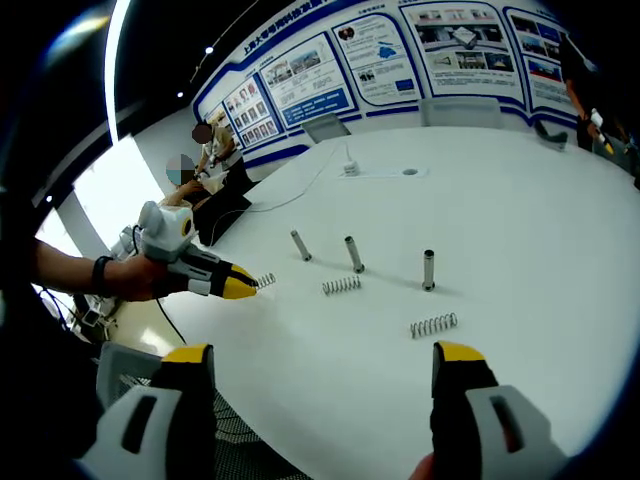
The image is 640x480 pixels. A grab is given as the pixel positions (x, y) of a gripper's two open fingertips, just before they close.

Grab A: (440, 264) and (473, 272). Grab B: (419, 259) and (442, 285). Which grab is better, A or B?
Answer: B

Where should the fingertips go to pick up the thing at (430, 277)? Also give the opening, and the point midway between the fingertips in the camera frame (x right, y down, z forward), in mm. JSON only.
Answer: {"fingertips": [[417, 272], [440, 270]], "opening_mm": 28, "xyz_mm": [121, 28, 222]}

